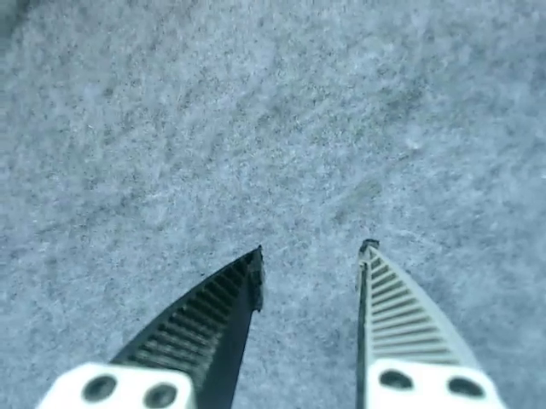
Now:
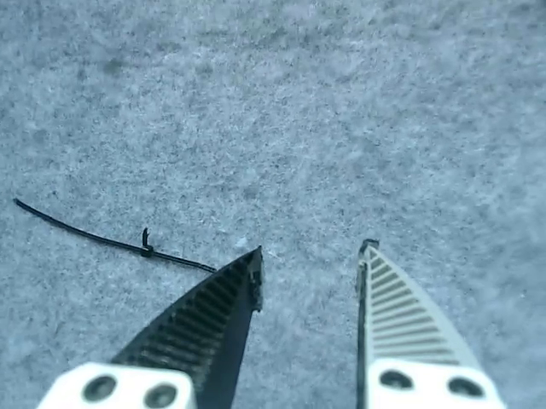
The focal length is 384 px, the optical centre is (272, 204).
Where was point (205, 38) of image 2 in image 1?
[44, 234]
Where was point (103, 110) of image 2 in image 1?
out of view
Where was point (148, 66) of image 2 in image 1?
[10, 273]
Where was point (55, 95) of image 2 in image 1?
out of view
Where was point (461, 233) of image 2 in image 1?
[304, 322]
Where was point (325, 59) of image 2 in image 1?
[140, 217]
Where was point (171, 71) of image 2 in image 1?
[28, 270]
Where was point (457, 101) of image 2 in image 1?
[252, 214]
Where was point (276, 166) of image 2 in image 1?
[136, 319]
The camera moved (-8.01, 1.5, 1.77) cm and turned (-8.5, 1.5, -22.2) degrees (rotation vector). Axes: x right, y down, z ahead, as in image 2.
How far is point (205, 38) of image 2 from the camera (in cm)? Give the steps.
Match in image 1: (44, 234)
Lens distortion: small
Corrected for the turn = (44, 234) rotated by (8.5, -1.5, 22.2) degrees = (43, 85)
Disparity in x = 43 − 205 = -162 px
Pixels from centre = 43 − 272 = -229 px
Depth = (focal length × move right − pixels from centre × move ahead) ÷ disparity = (384 × (-8.01) − (-229) × 1.77) ÷ (-162) = (-3075.84 − (-405.33)) ÷ (-162) = -2670.51 ÷ (-162) = 16.5 cm
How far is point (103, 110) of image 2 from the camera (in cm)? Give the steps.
Match in image 1: out of view, so can't triangulate
Depth ≈ 17.9 cm
